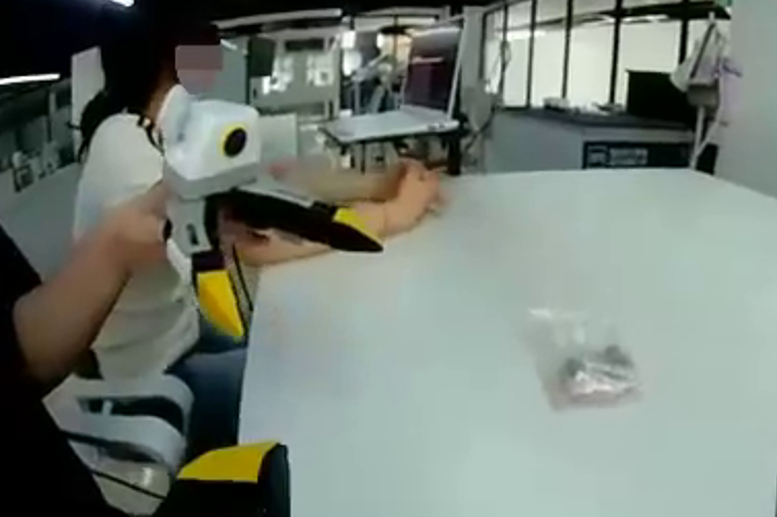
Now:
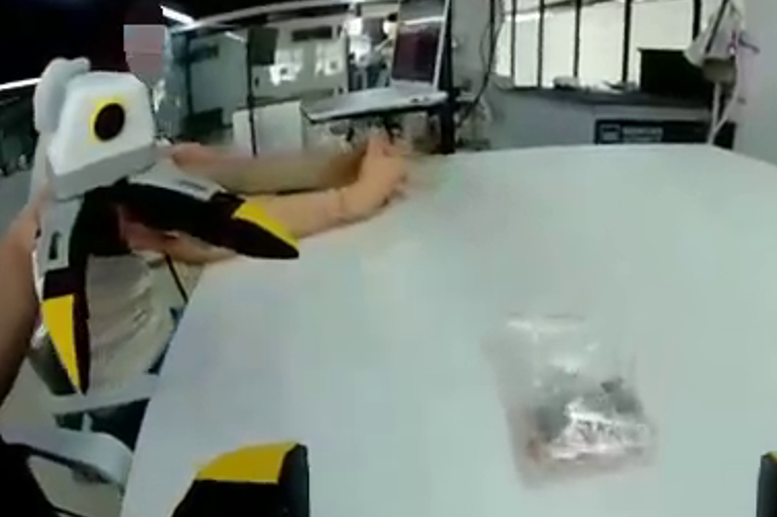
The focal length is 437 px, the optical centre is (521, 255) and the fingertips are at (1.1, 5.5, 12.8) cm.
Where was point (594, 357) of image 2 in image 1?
[603, 335]
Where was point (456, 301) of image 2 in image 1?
[494, 298]
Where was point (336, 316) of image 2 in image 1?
[399, 308]
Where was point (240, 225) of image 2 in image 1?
[336, 227]
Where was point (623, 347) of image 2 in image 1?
[628, 336]
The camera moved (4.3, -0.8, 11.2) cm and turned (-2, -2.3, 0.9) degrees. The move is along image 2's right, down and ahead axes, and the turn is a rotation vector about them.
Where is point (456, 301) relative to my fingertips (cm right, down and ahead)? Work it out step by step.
Match in image 1: (494, 298)
Lens distortion: small
Without the rotation = (494, 298) rotated by (2, 2.3, -0.9) degrees = (512, 283)
Shift in x = 512 - 456 = 56 px
Pixels from centre = 512 - 521 = -9 px
Depth = (focal length · move right - pixels from centre · move ahead) / shift = (437 · 4.3 - (-9) · 11.2) / 56 = (1879.1 - (-100.8)) / 56 = 1979.9 / 56 = 35.4 cm
Right of the camera = (x - centre x) · depth / focal length = (456 - 521) · 35.4 / 437 = -5.3 cm
Down from the camera = (y - centre y) · depth / focal length = (301 - 255) · 35.4 / 437 = 3.7 cm
Offset = (right, down, depth) - fingertips = (-5.3, 3.7, 35.4) - (1.1, 5.5, 12.8) = (-6.4, -1.8, 22.6) cm
Between the fingers? no
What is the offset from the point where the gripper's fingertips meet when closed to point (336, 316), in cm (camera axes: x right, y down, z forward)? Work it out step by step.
Match in image 1: (399, 308)
Lens distortion: too large to triangulate
Depth ≈ 33.0 cm
Right of the camera ≈ -15.0 cm
Down from the camera ≈ 4.9 cm
Offset = (right, down, depth) - fingertips = (-15.0, 4.9, 33.0) - (1.1, 5.5, 12.8) = (-16.1, -0.6, 20.2) cm
Between the fingers? no
